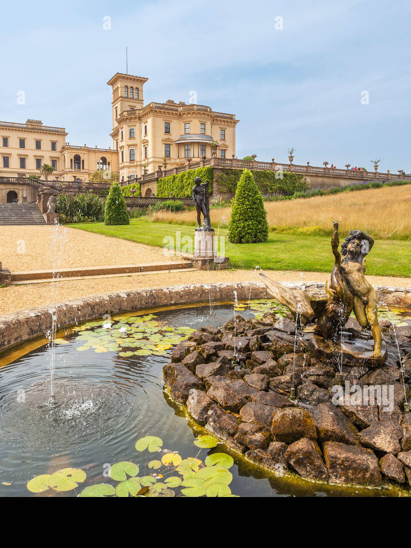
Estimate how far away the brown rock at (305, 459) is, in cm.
237.3
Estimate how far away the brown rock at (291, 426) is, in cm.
254.7
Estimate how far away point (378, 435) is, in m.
2.551
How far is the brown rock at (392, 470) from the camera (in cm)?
232.0
